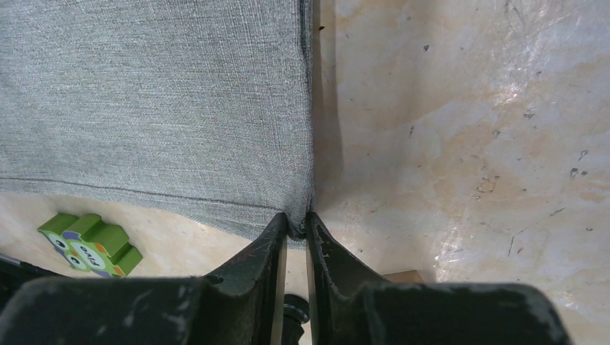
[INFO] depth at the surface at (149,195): 0.183 meters
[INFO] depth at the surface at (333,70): 0.110 meters
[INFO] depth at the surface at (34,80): 0.157 meters
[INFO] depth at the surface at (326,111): 0.120 meters
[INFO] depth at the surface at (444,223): 0.132 meters
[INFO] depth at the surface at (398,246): 0.149 meters
